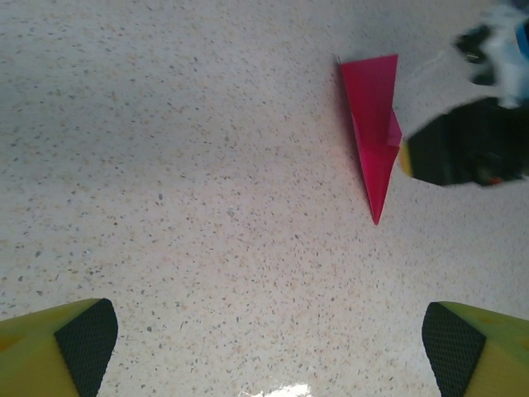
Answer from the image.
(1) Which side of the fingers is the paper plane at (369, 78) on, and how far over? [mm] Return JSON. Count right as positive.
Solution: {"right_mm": 118}
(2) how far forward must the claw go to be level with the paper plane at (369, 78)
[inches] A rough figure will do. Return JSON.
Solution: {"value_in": 13}
